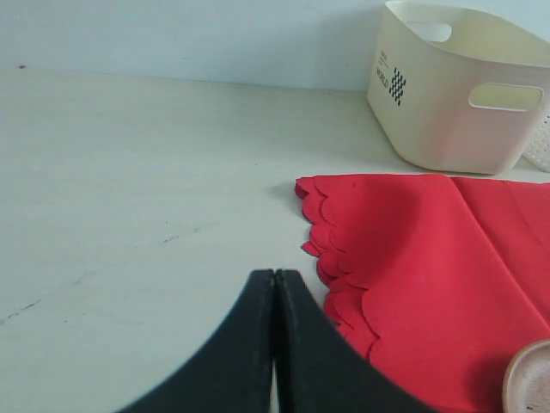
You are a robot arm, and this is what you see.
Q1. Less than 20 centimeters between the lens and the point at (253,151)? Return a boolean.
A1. false

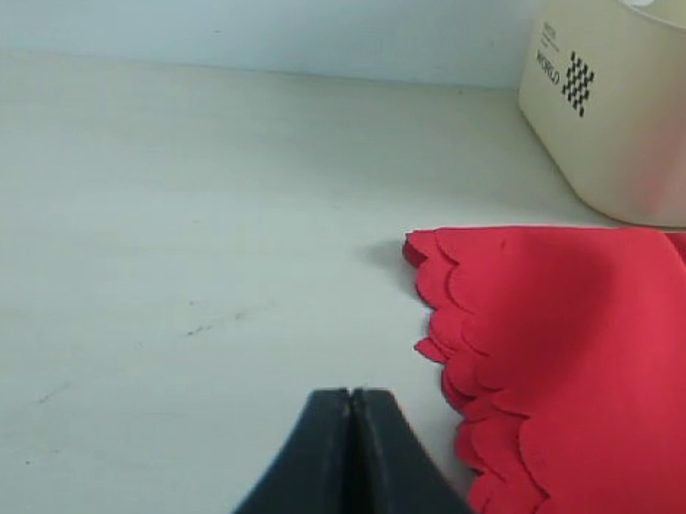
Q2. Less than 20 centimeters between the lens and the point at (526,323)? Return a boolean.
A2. false

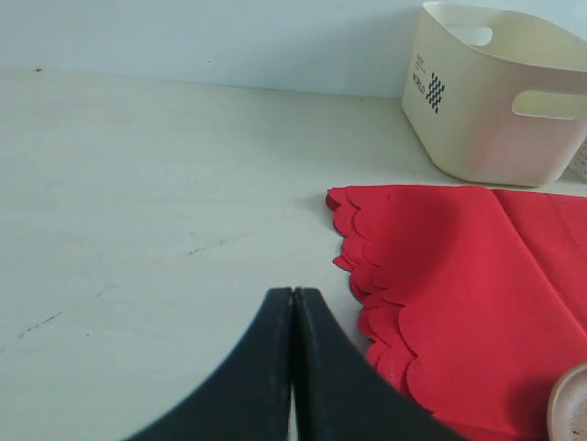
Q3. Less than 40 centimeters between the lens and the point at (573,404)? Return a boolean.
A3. true

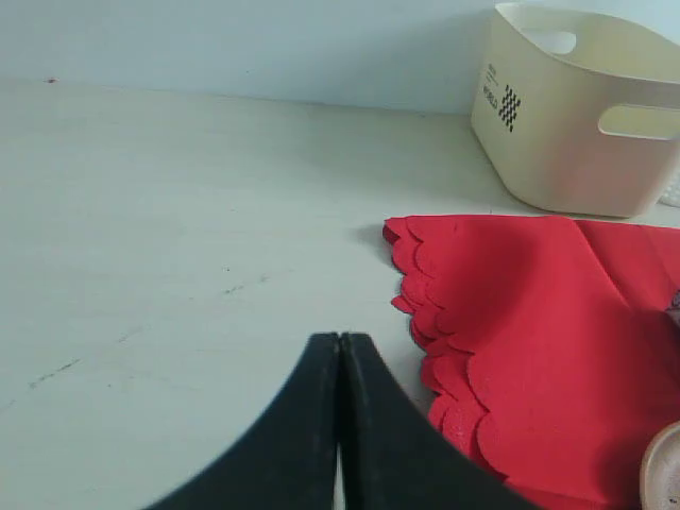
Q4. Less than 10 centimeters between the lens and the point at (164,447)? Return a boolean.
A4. false

